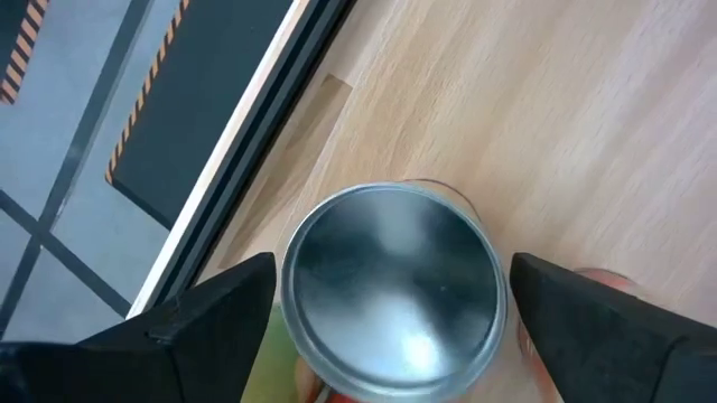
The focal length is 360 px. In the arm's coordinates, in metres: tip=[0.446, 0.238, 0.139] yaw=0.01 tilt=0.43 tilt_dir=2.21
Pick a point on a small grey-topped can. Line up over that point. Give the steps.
Small grey-topped can: at (394, 302)
Going straight down, the gripper lands at: (395, 268)
Error right in the picture ≈ 0.000 m
Error up in the picture ≈ -0.009 m
Picture right, in the arm's axes = (cos(yaw), sin(yaw)) = (cos(0.01), sin(0.01)) = (1.000, 0.010)
Picture up, in the arm's axes = (-sin(yaw), cos(yaw)) = (-0.010, 1.000)
Move = error right × picture right + error up × picture up = 0.000 × (1.000, 0.010) + (-0.009) × (-0.010, 1.000) = (0.000, -0.009) m
Goal = tip + move = (0.446, 0.238) + (0.000, -0.009) = (0.446, 0.229) m
Length of the move = √(0.000² + (-0.009)²) = 0.009 m
Lined up already (within 0.02 m)? 0.009 < 0.02, so yes
